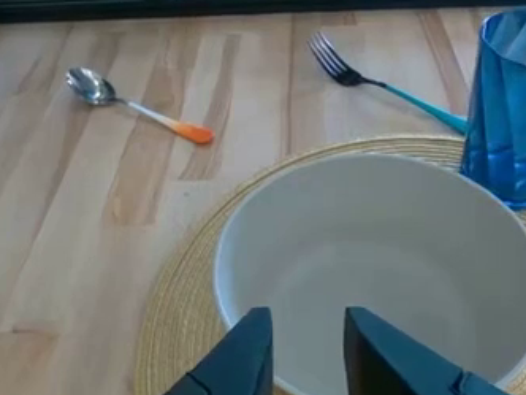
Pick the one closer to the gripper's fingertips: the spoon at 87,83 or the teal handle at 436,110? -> teal handle
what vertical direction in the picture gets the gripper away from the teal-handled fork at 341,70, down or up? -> down
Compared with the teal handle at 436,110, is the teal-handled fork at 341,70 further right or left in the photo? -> left
